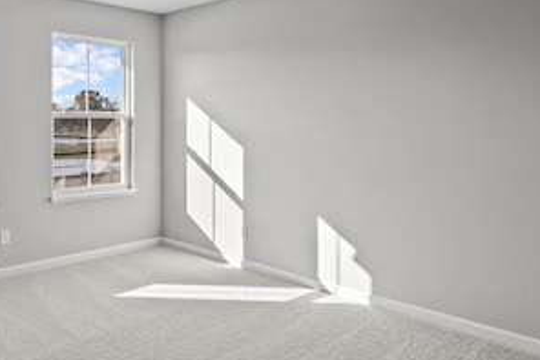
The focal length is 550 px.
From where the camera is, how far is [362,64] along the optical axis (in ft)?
13.5

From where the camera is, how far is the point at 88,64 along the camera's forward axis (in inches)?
200

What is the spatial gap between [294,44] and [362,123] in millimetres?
884

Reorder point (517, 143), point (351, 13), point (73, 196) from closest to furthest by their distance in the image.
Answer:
1. point (517, 143)
2. point (351, 13)
3. point (73, 196)

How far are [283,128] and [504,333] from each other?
81.4 inches

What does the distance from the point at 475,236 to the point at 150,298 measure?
2.25 m

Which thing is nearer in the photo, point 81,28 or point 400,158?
point 400,158

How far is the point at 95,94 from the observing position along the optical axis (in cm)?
518

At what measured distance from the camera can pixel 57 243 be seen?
483cm

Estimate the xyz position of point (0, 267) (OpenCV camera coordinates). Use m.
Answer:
(-2.25, 0.73, 4.42)

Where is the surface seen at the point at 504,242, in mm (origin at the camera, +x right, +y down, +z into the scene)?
(1354, 343, 3604)

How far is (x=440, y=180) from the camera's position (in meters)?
3.83

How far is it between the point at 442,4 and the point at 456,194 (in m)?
1.22

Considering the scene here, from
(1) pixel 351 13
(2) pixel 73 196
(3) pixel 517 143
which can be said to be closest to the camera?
(3) pixel 517 143

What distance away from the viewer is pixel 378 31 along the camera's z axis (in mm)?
4018

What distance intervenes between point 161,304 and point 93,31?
8.59 feet

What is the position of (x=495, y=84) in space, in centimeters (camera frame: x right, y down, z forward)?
(133, -59, 355)

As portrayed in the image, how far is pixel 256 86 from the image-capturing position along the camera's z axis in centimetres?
480

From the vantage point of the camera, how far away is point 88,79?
201 inches

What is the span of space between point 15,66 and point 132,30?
4.41ft

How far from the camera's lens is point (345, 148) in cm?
429

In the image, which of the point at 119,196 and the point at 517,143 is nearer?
the point at 517,143

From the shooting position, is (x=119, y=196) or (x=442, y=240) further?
(x=119, y=196)
